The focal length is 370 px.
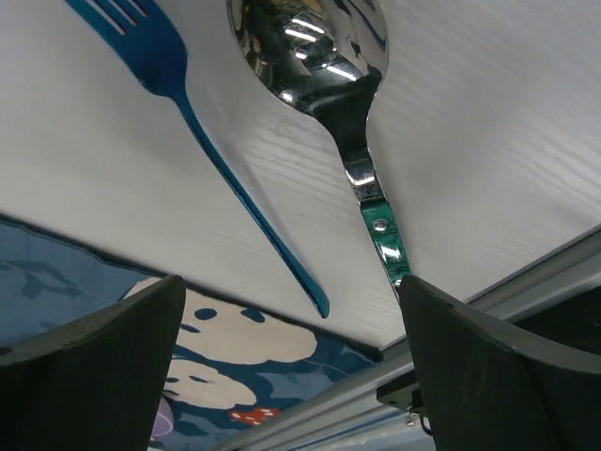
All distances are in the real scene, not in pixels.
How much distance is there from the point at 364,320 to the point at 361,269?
0.176ft

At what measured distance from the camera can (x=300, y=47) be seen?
10.7 centimetres

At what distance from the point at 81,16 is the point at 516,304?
23.0 centimetres

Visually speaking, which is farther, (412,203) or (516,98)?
(412,203)

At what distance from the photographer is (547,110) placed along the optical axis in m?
0.122

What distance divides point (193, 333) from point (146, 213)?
124 millimetres

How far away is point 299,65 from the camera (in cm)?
11.1

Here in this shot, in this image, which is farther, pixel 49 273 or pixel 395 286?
pixel 49 273

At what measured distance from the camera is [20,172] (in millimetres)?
173

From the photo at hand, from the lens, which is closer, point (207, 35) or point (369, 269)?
point (207, 35)

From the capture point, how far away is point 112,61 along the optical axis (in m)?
0.127

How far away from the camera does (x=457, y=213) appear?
0.528ft

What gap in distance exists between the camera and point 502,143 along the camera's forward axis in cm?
13.3

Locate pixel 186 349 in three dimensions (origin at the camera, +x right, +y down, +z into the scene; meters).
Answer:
(-0.094, 0.100, 0.302)

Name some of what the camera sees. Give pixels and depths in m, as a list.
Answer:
- steel spoon (319, 47): 0.107 m
- blue fork (228, 178): 0.157 m

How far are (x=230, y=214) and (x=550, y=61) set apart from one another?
0.136 meters

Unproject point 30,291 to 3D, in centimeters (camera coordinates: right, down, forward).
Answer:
(-19.1, 4.5, 25.7)

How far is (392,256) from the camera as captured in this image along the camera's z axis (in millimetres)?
174
